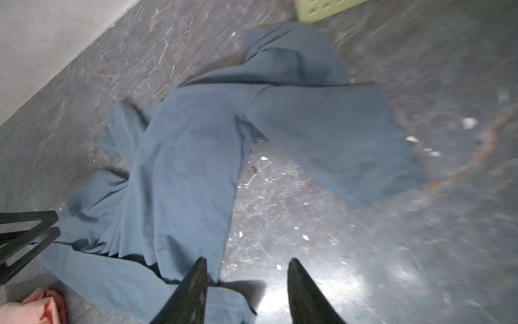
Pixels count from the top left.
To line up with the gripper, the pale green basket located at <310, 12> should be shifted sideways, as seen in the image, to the left.
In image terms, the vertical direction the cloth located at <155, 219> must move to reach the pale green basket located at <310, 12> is up.
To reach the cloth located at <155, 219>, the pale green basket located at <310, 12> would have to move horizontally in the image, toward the left.
